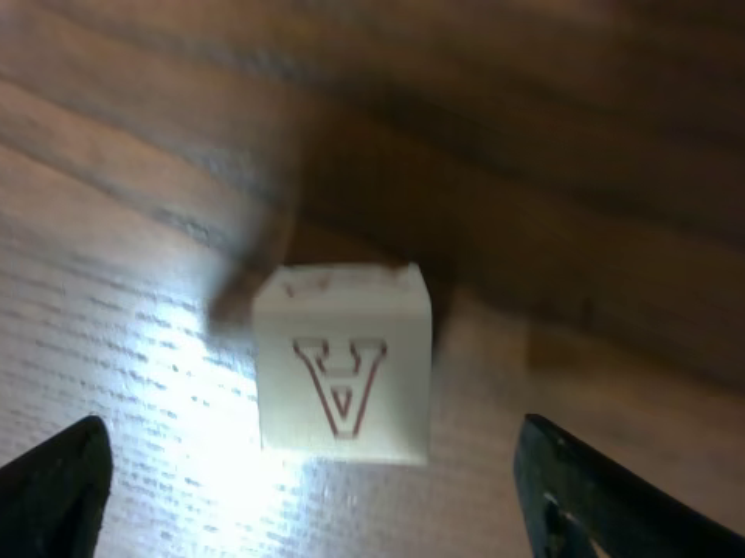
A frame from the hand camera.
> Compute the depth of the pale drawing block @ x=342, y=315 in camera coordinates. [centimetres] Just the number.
8
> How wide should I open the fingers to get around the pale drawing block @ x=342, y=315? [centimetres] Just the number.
3
